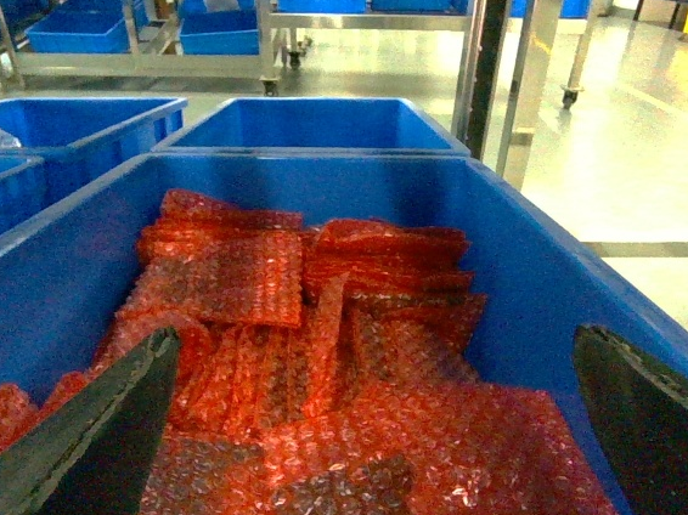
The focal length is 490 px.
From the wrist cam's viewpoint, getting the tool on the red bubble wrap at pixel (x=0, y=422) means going down.
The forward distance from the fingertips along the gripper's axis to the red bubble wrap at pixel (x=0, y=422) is 0.082 m.
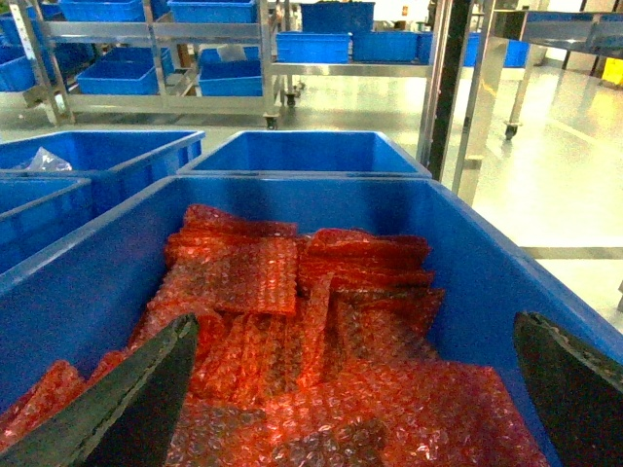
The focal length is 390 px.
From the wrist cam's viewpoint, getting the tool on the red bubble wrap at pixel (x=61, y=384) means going down.
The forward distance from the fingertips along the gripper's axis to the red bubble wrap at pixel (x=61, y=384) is 0.087 m.
